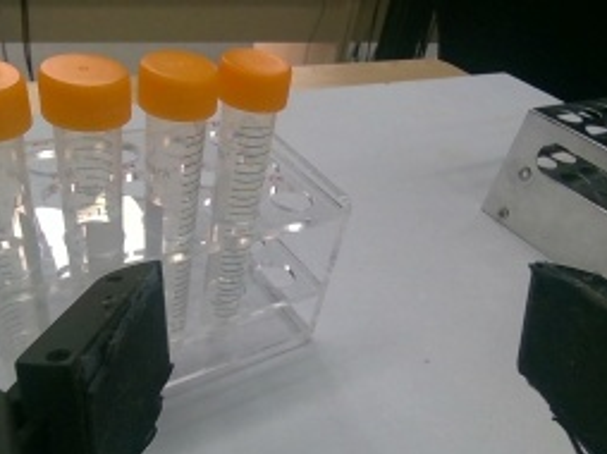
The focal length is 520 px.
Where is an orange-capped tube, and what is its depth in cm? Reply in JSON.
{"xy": [82, 77], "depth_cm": 11.8}
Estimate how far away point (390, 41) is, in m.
1.476
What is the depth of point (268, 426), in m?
0.200
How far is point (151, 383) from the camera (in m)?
0.086
